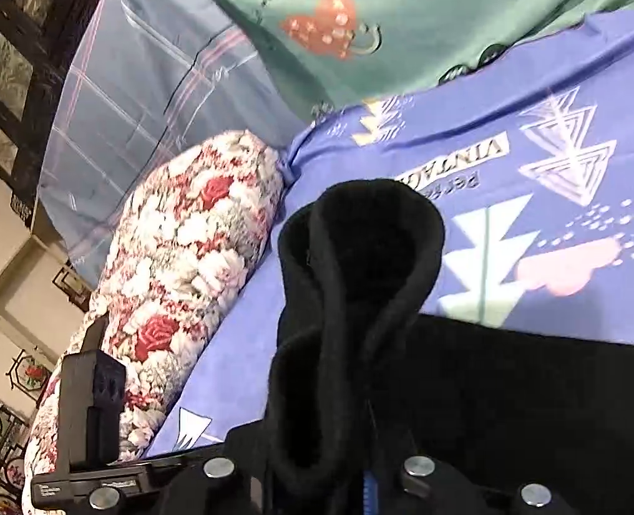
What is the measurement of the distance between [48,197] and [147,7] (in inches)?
43.85

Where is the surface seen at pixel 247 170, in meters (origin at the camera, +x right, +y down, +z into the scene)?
(-0.126, -0.160, 0.680)

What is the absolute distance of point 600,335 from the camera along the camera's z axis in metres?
0.20

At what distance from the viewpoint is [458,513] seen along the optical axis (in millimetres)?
57

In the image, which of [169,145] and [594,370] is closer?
[594,370]

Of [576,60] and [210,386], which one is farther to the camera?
[210,386]

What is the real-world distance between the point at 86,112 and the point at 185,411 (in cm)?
93.8

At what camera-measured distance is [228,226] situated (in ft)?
2.09

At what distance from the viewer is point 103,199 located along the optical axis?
1232mm

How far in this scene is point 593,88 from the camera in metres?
0.32

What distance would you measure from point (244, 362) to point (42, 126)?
1.42 metres

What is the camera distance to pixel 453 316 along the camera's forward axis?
0.31m

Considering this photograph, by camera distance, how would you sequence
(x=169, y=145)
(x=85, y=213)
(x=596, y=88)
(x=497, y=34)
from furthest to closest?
(x=85, y=213)
(x=169, y=145)
(x=497, y=34)
(x=596, y=88)

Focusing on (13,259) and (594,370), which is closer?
(594,370)

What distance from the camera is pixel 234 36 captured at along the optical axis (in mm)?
592

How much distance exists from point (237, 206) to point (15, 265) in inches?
85.11

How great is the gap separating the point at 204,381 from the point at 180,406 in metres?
0.06

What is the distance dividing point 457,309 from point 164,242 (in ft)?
1.70

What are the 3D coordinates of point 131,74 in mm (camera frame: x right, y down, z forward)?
(-449, -459, 782)

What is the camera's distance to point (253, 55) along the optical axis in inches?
24.13

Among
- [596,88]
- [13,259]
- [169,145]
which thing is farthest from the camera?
[13,259]

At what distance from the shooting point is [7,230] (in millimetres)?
1850

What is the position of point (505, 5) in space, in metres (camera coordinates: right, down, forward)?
(0.282, -0.396, 0.441)
